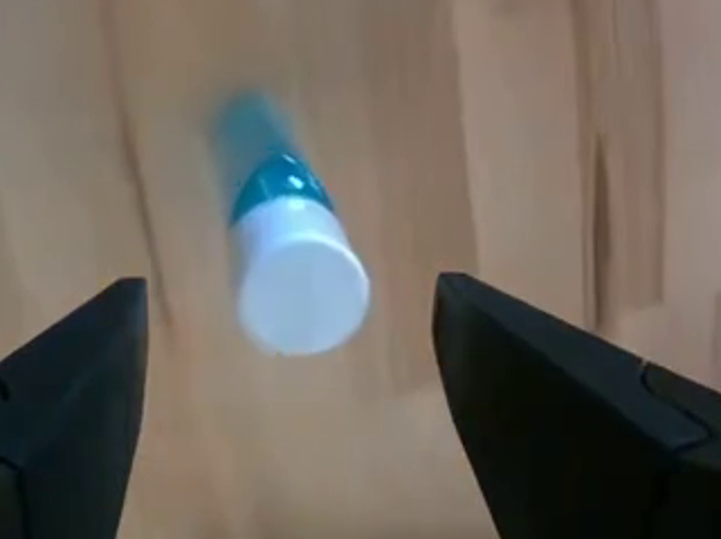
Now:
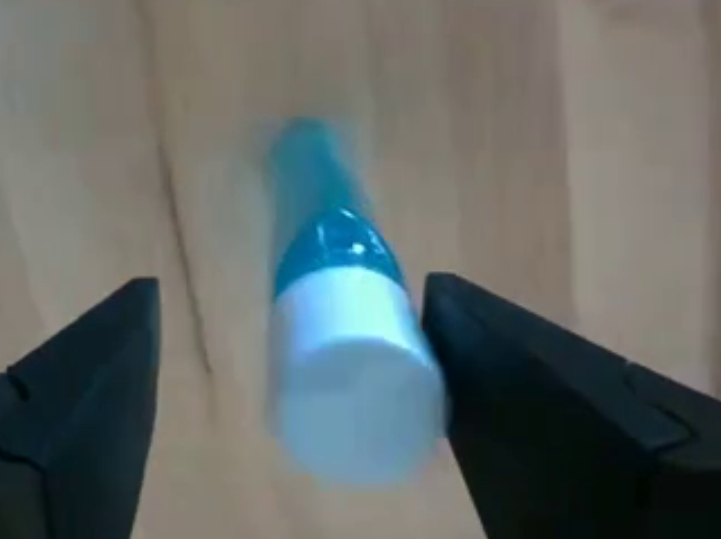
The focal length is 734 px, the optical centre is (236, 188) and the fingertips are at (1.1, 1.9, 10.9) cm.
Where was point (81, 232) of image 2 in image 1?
[56, 196]
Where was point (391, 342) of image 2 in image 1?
[330, 245]
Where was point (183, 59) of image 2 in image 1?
[141, 47]
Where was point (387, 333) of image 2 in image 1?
[326, 239]
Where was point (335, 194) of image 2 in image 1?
[276, 146]
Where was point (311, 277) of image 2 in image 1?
[261, 205]
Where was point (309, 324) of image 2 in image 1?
[262, 237]
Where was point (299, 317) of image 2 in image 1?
[254, 235]
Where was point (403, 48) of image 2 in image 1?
[324, 35]
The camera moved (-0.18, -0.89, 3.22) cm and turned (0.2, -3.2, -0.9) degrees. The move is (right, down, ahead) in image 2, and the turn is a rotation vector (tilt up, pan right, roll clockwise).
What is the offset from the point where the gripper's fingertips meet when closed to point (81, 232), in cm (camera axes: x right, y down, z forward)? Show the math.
In image 1: (56, 196)
Lens distortion: small
With the camera's turn undone = (56, 196) rotated by (-0.2, 3.2, 0.9) degrees = (99, 196)
Disparity in y = 196 - 232 = -36 px
Pixels from centre = 196 - 188 = 8 px
Depth = (focal length * move down - pixels from centre * move ahead) / disparity = (734 * (-0.89) - 8 * 3.22) / (-36) = (-653.26 - 25.76) / (-36) = -679.02 / (-36) = 18.9 cm
Right of the camera = (x - centre x) * depth / focal length = (81 - 236) * 18.9 / 734 = -4.0 cm
Down from the camera = (y - centre y) * depth / focal length = (232 - 188) * 18.9 / 734 = 1.1 cm
Offset = (right, down, depth) - fingertips = (-4.0, 1.1, 18.9) - (1.1, 1.9, 10.9) = (-5.1, -0.8, 8.0) cm
Between the fingers? no
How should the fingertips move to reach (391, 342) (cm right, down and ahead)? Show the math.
In image 1: (330, 245)
Lens distortion: small
With the camera's turn undone = (330, 245) rotated by (-0.2, 3.2, 0.9) degrees = (371, 250)
Disparity in y = 250 - 342 = -92 px
Pixels from centre = 250 - 188 = 62 px
Depth = (focal length * move down - pixels from centre * move ahead) / disparity = (734 * (-0.89) - 62 * 3.22) / (-92) = (-653.26 - 199.64) / (-92) = -852.9 / (-92) = 9.3 cm
Right of the camera = (x - centre x) * depth / focal length = (391 - 236) * 9.3 / 734 = 2.0 cm
Down from the camera = (y - centre y) * depth / focal length = (342 - 188) * 9.3 / 734 = 2.0 cm
Offset = (right, down, depth) - fingertips = (2.0, 2.0, 9.3) - (1.1, 1.9, 10.9) = (0.9, 0.1, -1.6) cm
Between the fingers? yes
